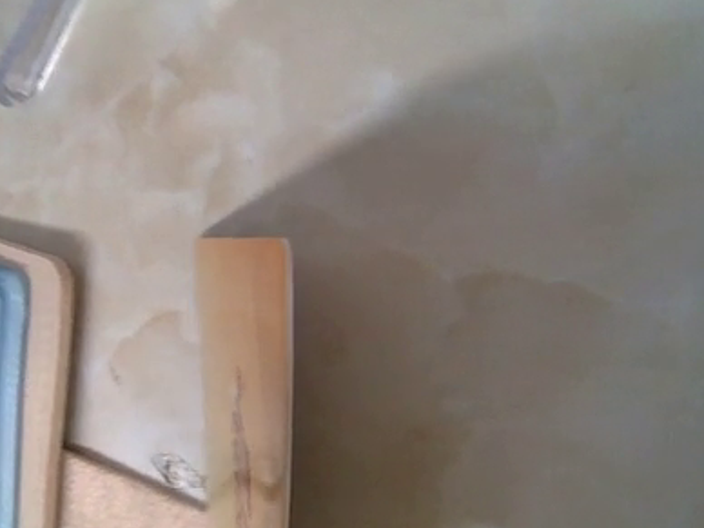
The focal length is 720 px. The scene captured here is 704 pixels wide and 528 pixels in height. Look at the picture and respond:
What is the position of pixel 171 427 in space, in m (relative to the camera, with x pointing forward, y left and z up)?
(0.129, 0.034, -0.031)

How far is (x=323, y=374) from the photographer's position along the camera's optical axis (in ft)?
0.38

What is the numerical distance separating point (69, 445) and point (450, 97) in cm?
10.3

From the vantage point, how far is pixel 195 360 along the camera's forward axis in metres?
0.12

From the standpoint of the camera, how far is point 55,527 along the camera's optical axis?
144 millimetres

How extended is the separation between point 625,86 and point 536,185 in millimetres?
16

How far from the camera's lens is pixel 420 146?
0.343 feet

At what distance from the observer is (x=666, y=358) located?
0.09m

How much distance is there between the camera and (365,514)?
113 mm

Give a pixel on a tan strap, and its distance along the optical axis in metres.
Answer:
[122, 512], 0.136 metres

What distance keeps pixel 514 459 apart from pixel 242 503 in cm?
4.1

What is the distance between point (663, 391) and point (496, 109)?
0.04 meters

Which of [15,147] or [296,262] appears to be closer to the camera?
[296,262]

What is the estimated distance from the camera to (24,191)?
0.464ft

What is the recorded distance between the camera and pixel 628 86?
9.3cm

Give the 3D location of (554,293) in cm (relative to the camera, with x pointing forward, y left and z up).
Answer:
(9.8, -2.7, -0.4)

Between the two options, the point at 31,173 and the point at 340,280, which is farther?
the point at 31,173

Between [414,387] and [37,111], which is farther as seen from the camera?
[37,111]
